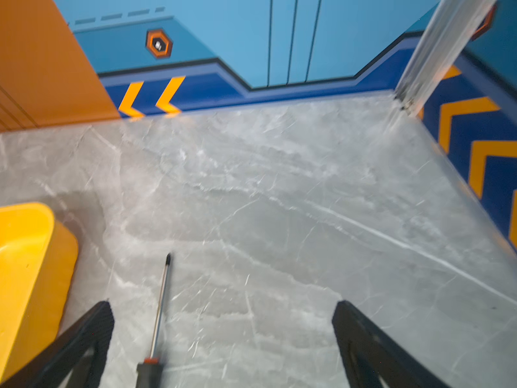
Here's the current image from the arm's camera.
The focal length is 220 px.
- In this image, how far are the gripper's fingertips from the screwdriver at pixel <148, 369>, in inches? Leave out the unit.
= 6.8
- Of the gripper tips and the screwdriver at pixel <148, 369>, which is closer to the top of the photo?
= the gripper tips
